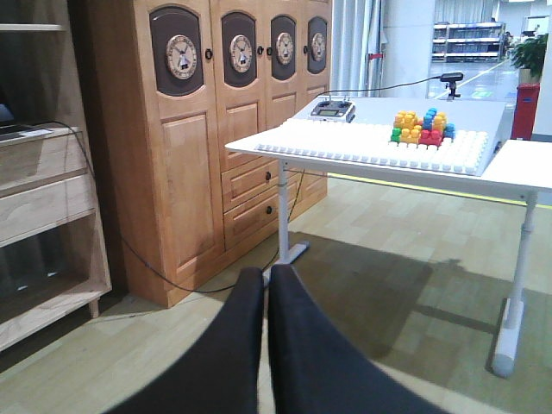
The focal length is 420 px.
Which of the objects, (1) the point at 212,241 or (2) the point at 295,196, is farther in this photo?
(2) the point at 295,196

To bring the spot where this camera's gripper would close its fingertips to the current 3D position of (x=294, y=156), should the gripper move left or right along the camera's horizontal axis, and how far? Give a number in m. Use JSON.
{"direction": "right", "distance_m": 0.101}

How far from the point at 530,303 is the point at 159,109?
1666 millimetres

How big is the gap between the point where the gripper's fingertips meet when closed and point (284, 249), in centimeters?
196.0

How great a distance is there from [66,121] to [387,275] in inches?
59.11

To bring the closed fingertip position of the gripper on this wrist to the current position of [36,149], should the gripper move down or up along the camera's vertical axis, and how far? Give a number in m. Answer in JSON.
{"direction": "up", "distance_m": 0.157}

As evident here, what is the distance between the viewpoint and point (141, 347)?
61.66 inches

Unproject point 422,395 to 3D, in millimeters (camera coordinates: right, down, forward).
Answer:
(475, 630, 1316)

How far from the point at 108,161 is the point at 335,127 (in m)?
0.899

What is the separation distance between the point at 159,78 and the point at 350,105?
748mm

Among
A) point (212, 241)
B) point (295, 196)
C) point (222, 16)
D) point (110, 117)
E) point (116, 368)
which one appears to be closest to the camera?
point (116, 368)

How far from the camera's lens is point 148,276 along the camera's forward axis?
70.59 inches

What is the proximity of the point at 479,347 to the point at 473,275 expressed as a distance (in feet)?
1.743

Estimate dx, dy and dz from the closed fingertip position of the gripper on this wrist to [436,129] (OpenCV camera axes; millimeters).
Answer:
(553, -222, 1274)

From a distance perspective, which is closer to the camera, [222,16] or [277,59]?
[222,16]

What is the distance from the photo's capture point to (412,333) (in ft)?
5.236

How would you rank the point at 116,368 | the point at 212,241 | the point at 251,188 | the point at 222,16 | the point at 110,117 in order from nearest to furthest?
the point at 116,368
the point at 110,117
the point at 222,16
the point at 212,241
the point at 251,188

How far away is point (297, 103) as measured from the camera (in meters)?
2.494

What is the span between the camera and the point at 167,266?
1.738 metres

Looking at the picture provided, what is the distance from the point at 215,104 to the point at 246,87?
0.252m

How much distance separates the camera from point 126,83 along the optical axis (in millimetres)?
1514

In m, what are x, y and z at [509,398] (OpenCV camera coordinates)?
(0.732, 0.631, 1.296)

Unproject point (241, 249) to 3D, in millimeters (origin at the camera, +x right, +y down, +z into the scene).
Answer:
(-125, 315, 2206)

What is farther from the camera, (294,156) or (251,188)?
(251,188)

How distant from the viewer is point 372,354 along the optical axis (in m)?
1.497

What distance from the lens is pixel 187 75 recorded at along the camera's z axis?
65.38 inches

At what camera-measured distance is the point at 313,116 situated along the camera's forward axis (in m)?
1.738
